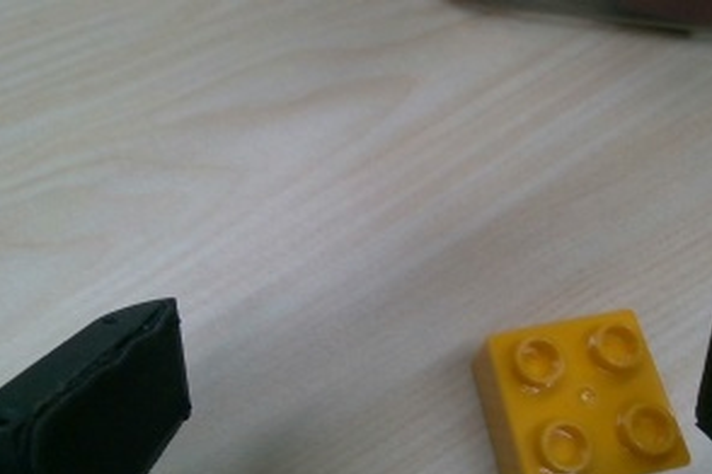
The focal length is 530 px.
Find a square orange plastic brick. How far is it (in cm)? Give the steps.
Location: (582, 422)
Opposite edges: (488, 424), (660, 383)
Apparent size = sqrt((660 - 488)^2 + (424 - 383)^2) = 177 px
Physical size ≈ 3.5 cm
Distance from the camera = focal length * physical size / apparent size = 530 * 3.5 / 177 = 10.5 cm
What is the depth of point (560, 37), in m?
0.164
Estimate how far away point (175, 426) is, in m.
0.085
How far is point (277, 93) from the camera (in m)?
0.151
